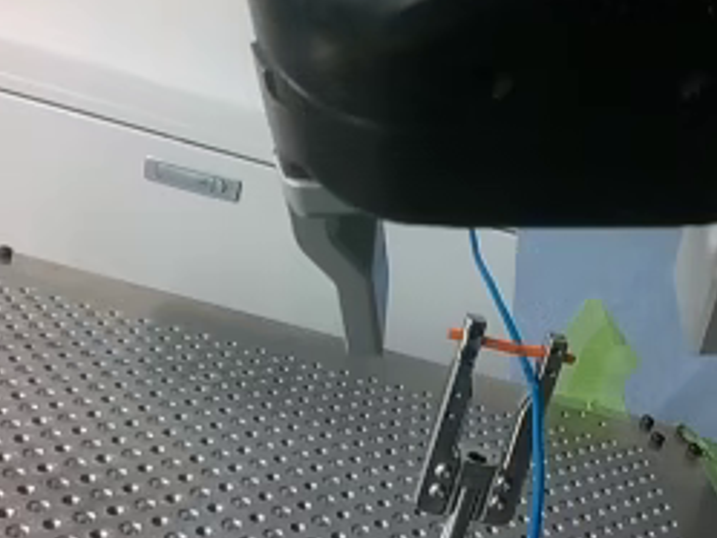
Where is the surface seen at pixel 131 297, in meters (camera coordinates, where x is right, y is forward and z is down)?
(-0.162, 0.657, 0.021)

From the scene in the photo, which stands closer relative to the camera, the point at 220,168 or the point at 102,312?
the point at 102,312

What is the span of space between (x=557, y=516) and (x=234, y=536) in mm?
191

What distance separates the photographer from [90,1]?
3.661ft

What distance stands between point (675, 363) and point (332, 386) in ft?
1.244

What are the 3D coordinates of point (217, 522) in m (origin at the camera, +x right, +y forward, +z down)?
(-0.065, 0.416, 0.118)

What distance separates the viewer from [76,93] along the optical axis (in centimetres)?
113.1

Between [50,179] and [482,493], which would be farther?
[50,179]

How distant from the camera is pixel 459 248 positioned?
1100 millimetres

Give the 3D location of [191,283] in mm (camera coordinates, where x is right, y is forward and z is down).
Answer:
(-209, 1145, 19)

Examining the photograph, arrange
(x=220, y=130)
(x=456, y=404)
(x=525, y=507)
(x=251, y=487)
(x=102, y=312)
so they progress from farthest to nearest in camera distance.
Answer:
(x=220, y=130) → (x=102, y=312) → (x=525, y=507) → (x=251, y=487) → (x=456, y=404)

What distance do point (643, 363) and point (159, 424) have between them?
468 mm

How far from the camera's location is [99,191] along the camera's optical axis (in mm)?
1129

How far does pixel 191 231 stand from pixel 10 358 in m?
0.614

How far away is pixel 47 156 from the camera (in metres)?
1.125

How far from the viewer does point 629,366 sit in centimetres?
68.6

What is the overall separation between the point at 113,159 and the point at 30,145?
3.88 inches

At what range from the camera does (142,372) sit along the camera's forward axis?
546 mm

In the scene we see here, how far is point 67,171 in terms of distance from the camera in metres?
1.126

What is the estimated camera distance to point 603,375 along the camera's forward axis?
694 mm

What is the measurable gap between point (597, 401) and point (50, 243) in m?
0.749

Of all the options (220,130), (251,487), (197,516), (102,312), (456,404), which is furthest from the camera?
(220,130)
